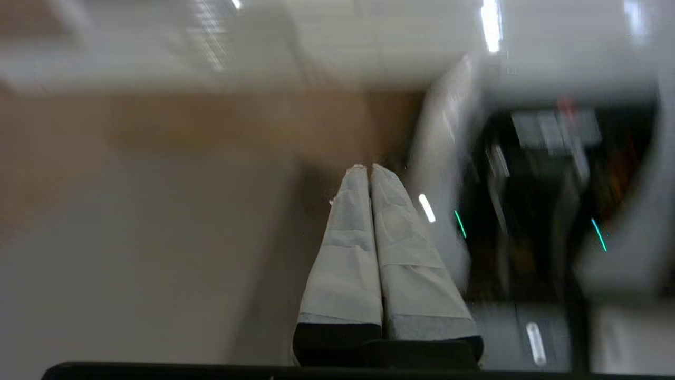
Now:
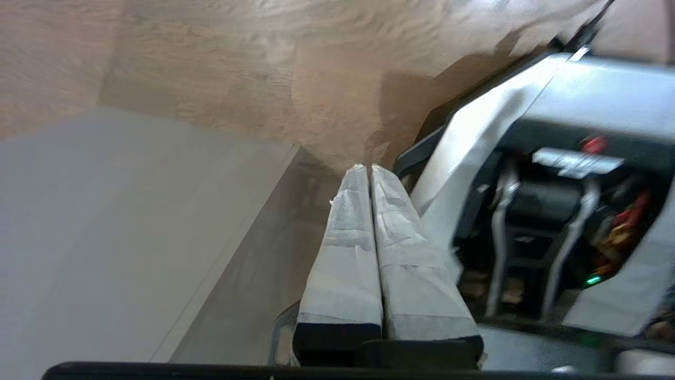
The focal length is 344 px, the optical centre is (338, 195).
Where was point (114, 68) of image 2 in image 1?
[113, 116]
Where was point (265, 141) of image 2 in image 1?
[263, 152]
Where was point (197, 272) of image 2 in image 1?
[222, 294]
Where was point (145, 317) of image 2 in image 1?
[185, 343]
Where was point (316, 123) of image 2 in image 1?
[306, 126]
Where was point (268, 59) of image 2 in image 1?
[247, 77]
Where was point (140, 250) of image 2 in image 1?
[170, 284]
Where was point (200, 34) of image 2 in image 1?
[180, 68]
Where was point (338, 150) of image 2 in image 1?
[333, 146]
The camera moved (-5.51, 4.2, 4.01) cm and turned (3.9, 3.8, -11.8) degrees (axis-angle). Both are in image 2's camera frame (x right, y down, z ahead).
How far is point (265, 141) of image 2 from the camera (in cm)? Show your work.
Match in image 1: (263, 152)
Lens distortion: small
Corrected for the turn = (263, 152) rotated by (-3.9, -3.8, 11.8) degrees = (248, 158)
Disparity in x = 248 - 265 = -17 px
Pixels from centre = 248 - 338 = -90 px
Depth = (focal length * move right - pixels from centre * move ahead) / disparity = (344 * (-5.51) - (-90) * 4.01) / (-17) = (-1895.44 - (-360.9)) / (-17) = -1534.54 / (-17) = 90.3 cm
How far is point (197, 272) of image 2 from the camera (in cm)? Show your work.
Match in image 1: (222, 294)
Lens distortion: small
Corrected for the turn = (222, 294) rotated by (-3.9, -3.8, 11.8) degrees = (172, 293)
Disparity in x = 172 - 197 = -25 px
Pixels from centre = 172 - 338 = -166 px
Depth = (focal length * move right - pixels from centre * move ahead) / disparity = (344 * (-5.51) - (-166) * 4.01) / (-25) = (-1895.44 - (-665.66)) / (-25) = -1229.78 / (-25) = 49.2 cm
